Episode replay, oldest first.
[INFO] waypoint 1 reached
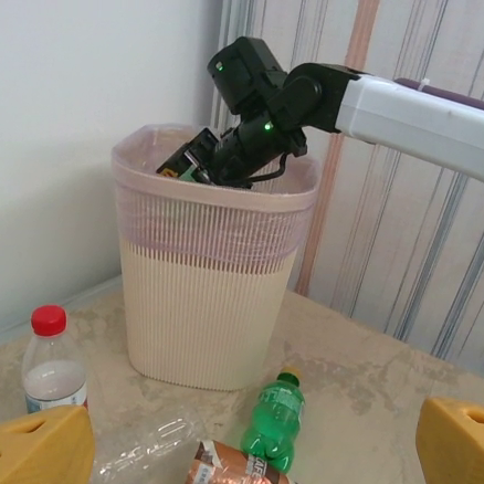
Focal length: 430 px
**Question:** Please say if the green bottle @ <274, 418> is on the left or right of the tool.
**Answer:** right

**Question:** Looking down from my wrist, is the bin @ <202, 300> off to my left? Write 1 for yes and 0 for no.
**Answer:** 1

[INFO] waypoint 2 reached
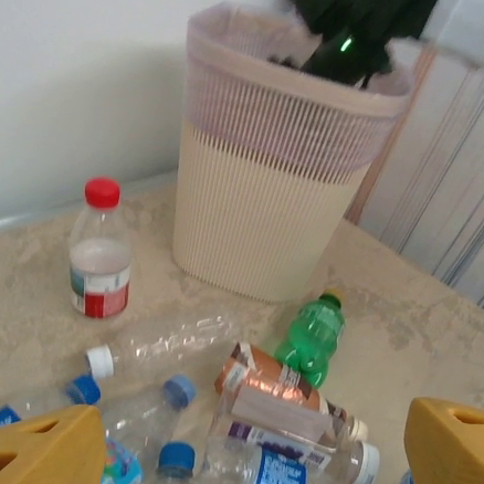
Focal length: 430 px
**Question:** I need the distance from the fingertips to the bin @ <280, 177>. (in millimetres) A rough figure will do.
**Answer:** 399

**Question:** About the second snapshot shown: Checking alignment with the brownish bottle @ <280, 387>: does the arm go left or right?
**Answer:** right

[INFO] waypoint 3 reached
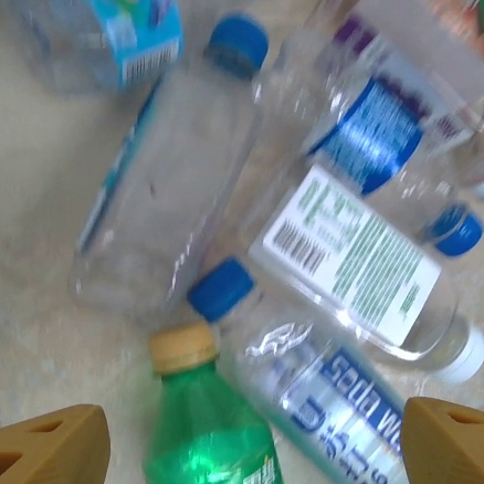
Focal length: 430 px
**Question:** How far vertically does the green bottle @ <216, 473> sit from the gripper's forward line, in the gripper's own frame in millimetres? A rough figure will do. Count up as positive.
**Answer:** -82

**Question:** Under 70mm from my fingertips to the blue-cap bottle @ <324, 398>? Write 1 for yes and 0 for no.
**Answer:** 0

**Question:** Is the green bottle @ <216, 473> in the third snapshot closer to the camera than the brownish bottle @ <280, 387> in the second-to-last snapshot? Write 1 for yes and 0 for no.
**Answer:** 1

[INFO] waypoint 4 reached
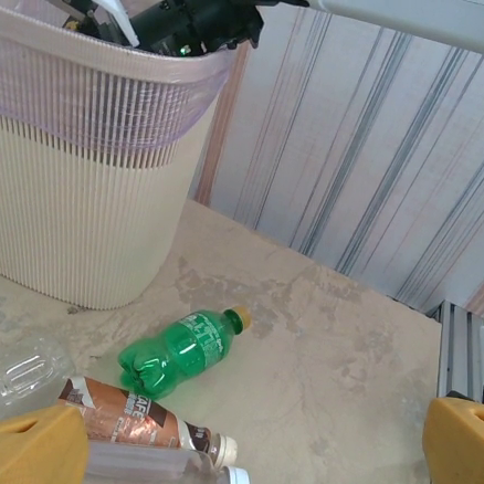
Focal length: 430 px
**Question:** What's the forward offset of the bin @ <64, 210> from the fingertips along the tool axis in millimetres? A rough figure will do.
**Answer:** 319

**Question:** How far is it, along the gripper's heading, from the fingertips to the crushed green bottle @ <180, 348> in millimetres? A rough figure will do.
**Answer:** 278

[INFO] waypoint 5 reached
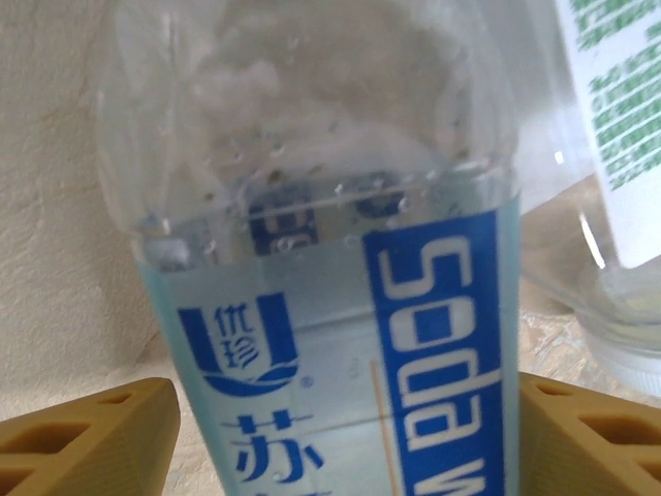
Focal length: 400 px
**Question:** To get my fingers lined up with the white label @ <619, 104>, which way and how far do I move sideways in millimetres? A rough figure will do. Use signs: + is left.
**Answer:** -45

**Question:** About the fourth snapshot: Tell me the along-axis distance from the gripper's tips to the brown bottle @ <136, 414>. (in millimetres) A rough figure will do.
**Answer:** 197

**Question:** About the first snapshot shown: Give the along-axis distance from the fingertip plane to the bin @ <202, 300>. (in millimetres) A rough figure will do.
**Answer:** 387

